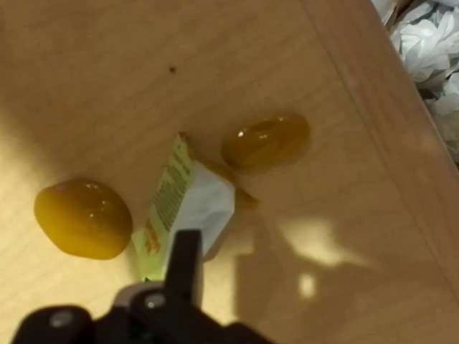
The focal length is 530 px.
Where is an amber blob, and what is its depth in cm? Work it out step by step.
Location: (82, 213)
Endpoints: (34, 208), (131, 227)
Apparent size = √((131 - 34)² + (227 - 208)²) = 99 px
Real size ≈ 4.9 cm
Distance from the camera = focal length · real size / apparent size = 530 · 4.9 / 99 = 26.2 cm
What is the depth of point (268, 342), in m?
0.094
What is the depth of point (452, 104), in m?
0.573
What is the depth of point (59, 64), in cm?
23.8
